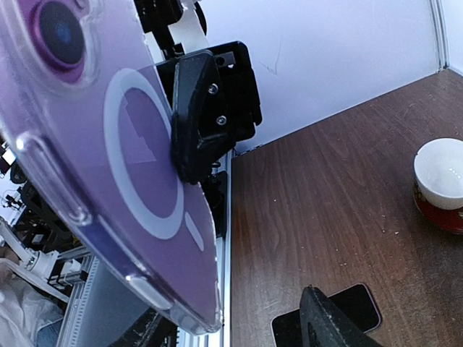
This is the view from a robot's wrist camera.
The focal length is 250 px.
Query: Tell me the sideways distance I'd have to cover to line up with the white bowl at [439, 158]. Roughly is fine.
Result: Right: 0.32 m
Query: Would a 0.4 m advance of the TCP along its approach vector fall short of the white bowl?
Result: No
Query: From where this photo was taken, how far away is the purple-edged phone? Roughly is fine.
Result: Approximately 0.05 m
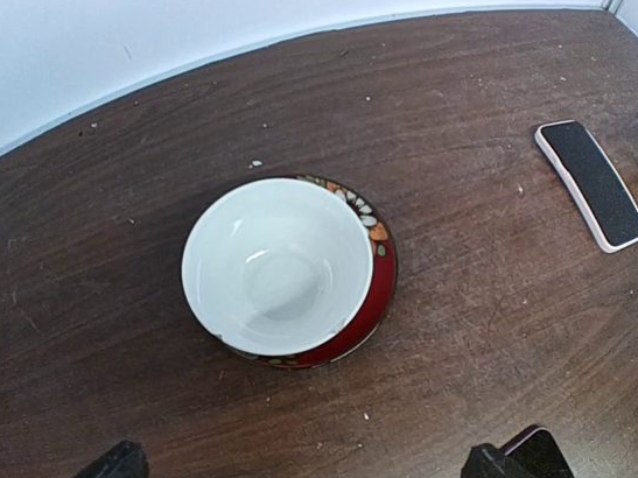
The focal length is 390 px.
Query: Tell me the sideways distance I'd have to cover to line up with the bowl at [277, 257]. Roughly is fine.
Result: Left: 0.02 m
Query: Would a 0.1 m advance of the TCP along its approach vector fall short of the bowl?
Result: Yes
Query: From where this photo was taken, how far away is the red saucer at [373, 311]? Roughly is fine.
Result: Approximately 0.27 m
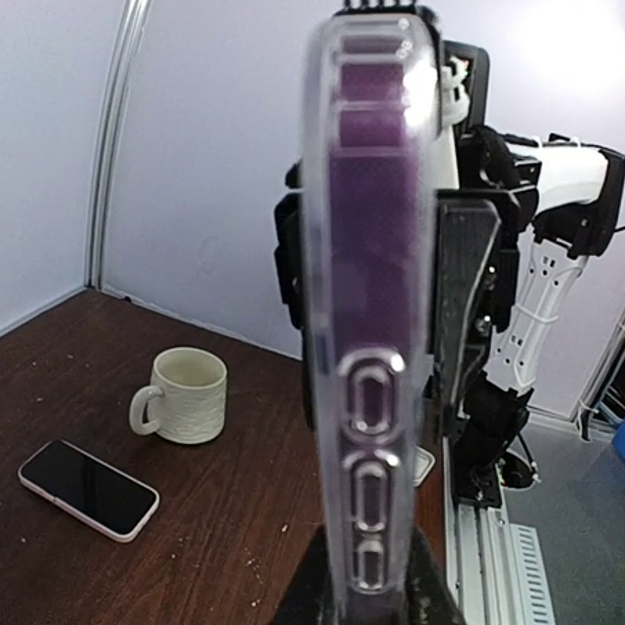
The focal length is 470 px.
Query: Tell me the sideways distance I'd have to cover to line up with the dark phone at [91, 490]. Roughly is fine.
Result: Left: 0.28 m
Query: Would a 0.5 m advance of the TCP along its approach vector fall short of the dark phone at [91, 490]?
Result: No
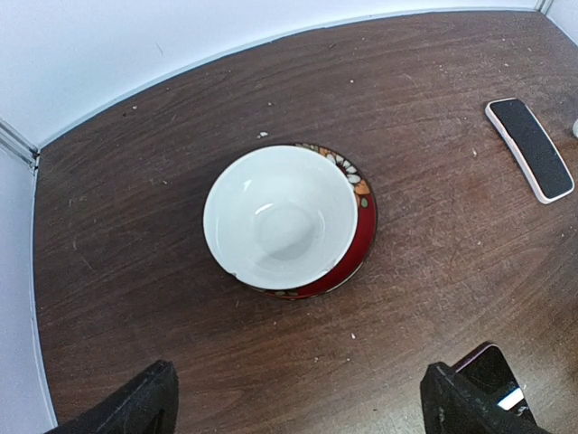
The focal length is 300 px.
Query: Tell me the sideways distance I'd have to cover to line up with the bowl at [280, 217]. Roughly is fine.
Result: Left: 0.02 m
Query: Would a 0.2 m advance of the TCP along its approach vector fall short of the dark phone at [484, 366]?
Result: No
